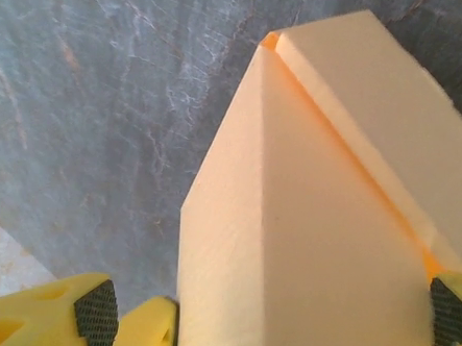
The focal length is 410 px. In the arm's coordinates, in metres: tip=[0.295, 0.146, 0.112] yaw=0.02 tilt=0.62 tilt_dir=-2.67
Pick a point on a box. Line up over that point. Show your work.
Box: at (326, 203)
Going straight down, the gripper lands at: (404, 90)
Error right in the picture ≈ 0.003 m
Error up in the picture ≈ 0.011 m (as if seen from straight overhead; perspective puts the point's pixel below the landing spot)
Picture right, in the arm's axes = (cos(yaw), sin(yaw)) = (cos(0.02), sin(0.02)) = (1.000, 0.020)
Picture up, in the arm's axes = (-sin(yaw), cos(yaw)) = (-0.020, 1.000)
Move = error right × picture right + error up × picture up = 0.003 × (1.000, 0.020) + 0.011 × (-0.020, 1.000) = (0.003, 0.011) m
Target = tip + move = (0.295, 0.146) + (0.003, 0.011) = (0.298, 0.157) m
Length of the move = √(0.003² + 0.011²) = 0.011 m
Lined up to begin with (within 0.02 m)? 0.011 < 0.02, so yes
